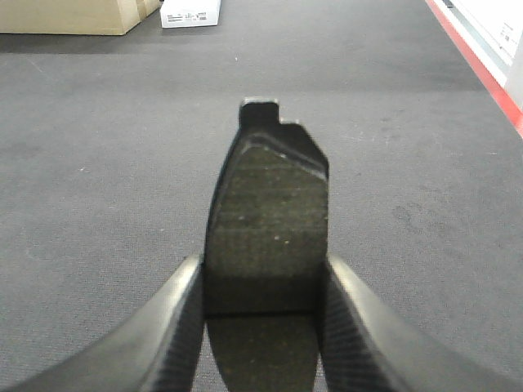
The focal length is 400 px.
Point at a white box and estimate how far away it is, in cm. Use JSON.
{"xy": [189, 16], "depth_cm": 99.9}
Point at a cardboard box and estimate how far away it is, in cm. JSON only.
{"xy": [46, 16], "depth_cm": 98.6}
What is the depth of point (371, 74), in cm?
75.5
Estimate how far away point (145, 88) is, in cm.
75.3
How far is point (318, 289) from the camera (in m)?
0.11
